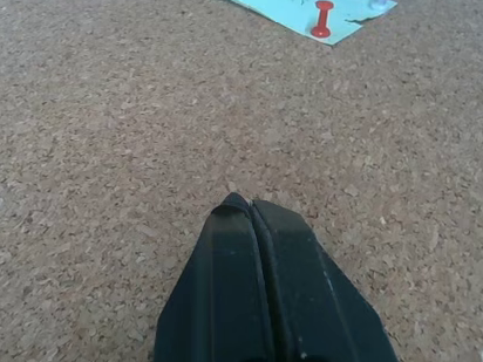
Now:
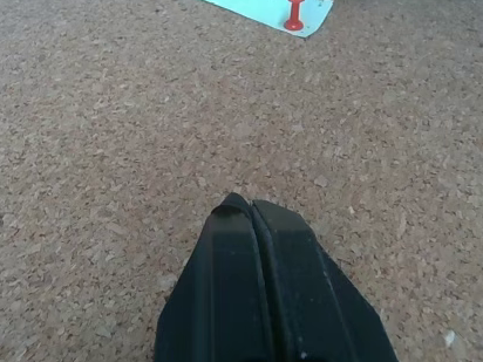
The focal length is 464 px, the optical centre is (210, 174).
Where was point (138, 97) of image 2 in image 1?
[166, 99]
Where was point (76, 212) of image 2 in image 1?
[106, 212]
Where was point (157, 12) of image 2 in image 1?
[183, 14]
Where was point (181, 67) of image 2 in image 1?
[208, 70]
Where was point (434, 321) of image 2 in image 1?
[469, 336]
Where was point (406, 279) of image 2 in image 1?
[439, 292]
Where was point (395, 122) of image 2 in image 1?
[425, 133]
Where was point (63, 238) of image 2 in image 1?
[93, 238]
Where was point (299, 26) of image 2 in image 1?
[326, 33]
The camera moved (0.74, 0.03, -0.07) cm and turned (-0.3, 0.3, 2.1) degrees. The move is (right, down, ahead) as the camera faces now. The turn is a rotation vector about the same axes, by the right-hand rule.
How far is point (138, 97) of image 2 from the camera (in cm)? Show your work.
In image 1: (166, 99)
Lens distortion: small
Without the rotation = (166, 99) rotated by (0.3, -0.3, -2.1) degrees = (161, 98)
Parallax in x = 161 - 138 = 23 px
Pixels from centre = 161 - 210 = -49 px
Depth = (focal length * move right - pixels from centre * move ahead) / parallax = (464 * 0.74 - (-49) * (-0.07)) / 23 = (343.36 - 3.43) / 23 = 339.93 / 23 = 14.8 cm
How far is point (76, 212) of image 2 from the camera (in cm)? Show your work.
In image 1: (106, 212)
Lens distortion: small
Without the rotation = (106, 212) rotated by (0.3, -0.3, -2.1) degrees = (105, 213)
Parallax in x = 105 - 76 = 29 px
Pixels from centre = 105 - 210 = -105 px
Depth = (focal length * move right - pixels from centre * move ahead) / parallax = (464 * 0.74 - (-105) * (-0.07)) / 29 = (343.36 - 7.35) / 29 = 336.01 / 29 = 11.6 cm
